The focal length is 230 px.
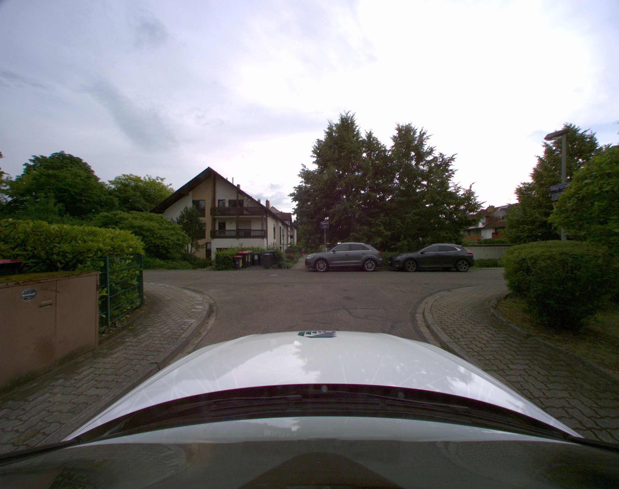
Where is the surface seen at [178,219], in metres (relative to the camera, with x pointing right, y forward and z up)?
(-14.24, 24.31, 2.45)

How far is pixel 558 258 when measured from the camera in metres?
3.55

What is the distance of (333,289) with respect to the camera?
7.52m

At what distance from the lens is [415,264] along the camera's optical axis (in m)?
12.2

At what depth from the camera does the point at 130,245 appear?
4.31 meters

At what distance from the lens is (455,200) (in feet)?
48.5

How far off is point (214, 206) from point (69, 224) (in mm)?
28217

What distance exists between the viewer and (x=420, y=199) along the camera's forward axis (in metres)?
16.6

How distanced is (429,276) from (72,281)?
1118 cm

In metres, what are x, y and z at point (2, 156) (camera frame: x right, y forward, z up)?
(-3.30, 2.46, 0.90)

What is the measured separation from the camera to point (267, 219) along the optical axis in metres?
29.9

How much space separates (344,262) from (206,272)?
7.85m

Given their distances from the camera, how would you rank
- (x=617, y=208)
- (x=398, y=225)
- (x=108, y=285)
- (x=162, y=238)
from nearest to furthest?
(x=617, y=208)
(x=108, y=285)
(x=398, y=225)
(x=162, y=238)

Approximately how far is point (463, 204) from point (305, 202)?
1176cm

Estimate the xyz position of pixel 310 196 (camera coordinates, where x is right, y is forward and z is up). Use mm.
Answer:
(-290, 17887, 3565)

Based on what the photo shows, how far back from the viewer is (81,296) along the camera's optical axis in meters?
2.98

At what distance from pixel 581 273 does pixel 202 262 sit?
27.3 metres

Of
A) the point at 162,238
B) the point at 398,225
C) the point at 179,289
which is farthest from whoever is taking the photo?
the point at 162,238

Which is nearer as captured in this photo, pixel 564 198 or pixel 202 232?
pixel 564 198

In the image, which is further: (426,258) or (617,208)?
(426,258)

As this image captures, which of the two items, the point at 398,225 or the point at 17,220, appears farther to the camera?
the point at 398,225

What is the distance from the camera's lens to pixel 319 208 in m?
17.6

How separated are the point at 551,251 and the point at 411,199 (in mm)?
14388
